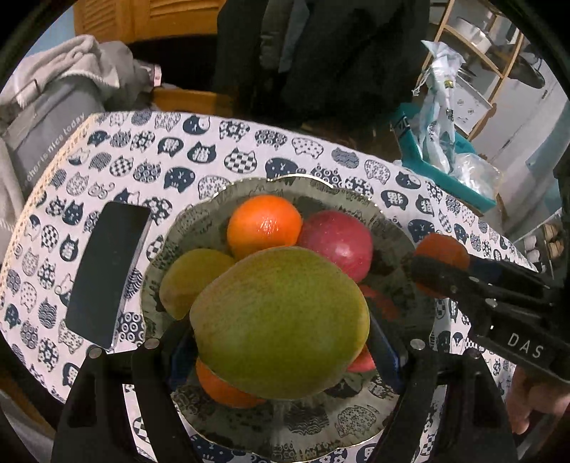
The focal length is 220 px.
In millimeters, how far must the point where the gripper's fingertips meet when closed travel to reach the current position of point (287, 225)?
58

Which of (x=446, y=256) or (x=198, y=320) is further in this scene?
(x=446, y=256)

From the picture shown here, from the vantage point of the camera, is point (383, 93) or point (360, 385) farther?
point (383, 93)

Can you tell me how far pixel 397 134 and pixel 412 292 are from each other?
0.409 metres

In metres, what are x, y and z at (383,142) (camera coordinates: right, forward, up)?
(0.261, 0.490, 0.257)

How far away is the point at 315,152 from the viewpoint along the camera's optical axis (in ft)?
0.858

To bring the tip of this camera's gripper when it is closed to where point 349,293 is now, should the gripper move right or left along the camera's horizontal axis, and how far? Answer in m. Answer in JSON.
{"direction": "right", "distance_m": 0.028}

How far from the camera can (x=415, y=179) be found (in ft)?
0.878

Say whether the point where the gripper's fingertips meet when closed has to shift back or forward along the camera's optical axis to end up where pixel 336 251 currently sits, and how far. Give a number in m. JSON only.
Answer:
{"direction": "forward", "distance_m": 0.027}

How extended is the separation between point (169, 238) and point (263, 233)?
7.8 centimetres

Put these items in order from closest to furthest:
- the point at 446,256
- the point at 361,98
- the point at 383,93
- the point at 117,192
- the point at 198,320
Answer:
the point at 198,320 < the point at 446,256 < the point at 117,192 < the point at 383,93 < the point at 361,98

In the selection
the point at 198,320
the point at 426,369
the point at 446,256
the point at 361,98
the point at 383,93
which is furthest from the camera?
the point at 361,98

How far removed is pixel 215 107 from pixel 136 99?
0.898 feet

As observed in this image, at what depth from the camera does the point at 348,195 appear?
210 mm

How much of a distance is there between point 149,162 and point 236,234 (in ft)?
0.591

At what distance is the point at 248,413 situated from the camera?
5.54 inches

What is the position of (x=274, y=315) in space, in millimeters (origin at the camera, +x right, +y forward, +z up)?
(-3, 75, -27)

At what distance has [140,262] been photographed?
0.189 meters

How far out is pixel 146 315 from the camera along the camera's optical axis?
134 mm

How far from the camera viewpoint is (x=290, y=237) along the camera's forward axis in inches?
6.56

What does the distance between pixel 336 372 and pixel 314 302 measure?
0.110 ft

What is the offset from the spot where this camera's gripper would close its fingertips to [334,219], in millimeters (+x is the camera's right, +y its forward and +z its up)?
(40, 35, 51)

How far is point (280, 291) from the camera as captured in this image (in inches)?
3.15

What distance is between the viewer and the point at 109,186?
0.687ft

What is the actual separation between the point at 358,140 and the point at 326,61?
0.356m

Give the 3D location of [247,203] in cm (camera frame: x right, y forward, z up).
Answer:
(-2.9, 17.1, 2.9)

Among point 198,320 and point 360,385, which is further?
point 360,385
